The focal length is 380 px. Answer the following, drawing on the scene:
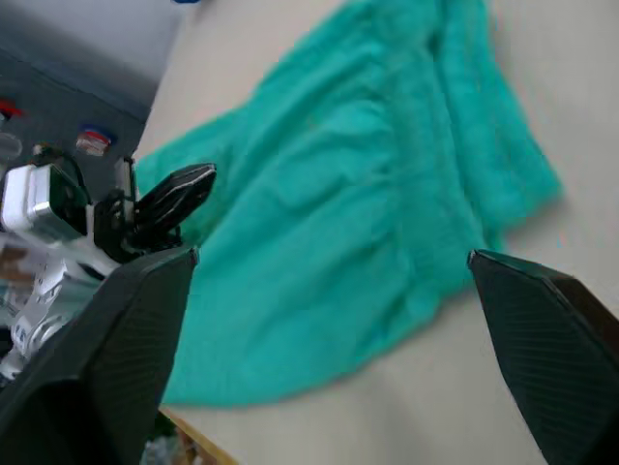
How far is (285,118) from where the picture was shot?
290 millimetres

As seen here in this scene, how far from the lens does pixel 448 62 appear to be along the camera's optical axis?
0.604 feet

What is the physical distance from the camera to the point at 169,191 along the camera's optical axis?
27.1 cm

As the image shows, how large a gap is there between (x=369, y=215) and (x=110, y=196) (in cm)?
18.6

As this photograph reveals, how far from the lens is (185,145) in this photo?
1.385 ft

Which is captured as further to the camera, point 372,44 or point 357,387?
point 372,44

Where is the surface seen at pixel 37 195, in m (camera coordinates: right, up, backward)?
(-0.166, 0.021, -0.229)

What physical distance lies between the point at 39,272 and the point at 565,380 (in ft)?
1.143

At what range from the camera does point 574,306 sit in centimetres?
6.4

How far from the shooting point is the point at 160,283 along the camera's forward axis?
0.077 metres

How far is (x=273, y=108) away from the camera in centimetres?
31.1

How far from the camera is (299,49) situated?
0.310 metres

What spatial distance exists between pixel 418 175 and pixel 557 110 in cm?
5.8

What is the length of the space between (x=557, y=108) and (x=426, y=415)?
12.1 cm

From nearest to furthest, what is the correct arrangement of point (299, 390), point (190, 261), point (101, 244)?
point (190, 261) < point (299, 390) < point (101, 244)

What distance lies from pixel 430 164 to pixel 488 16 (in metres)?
0.081

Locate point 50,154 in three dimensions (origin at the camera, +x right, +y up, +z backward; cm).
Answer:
(-18.1, 5.2, -26.2)

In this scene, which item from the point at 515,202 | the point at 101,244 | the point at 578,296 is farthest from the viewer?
the point at 101,244

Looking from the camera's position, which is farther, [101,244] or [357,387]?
[101,244]

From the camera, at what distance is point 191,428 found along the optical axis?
0.846 feet

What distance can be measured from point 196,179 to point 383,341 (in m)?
0.172

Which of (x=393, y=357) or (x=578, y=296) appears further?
(x=393, y=357)

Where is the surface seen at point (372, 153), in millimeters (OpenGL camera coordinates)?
(35, 42, -210)
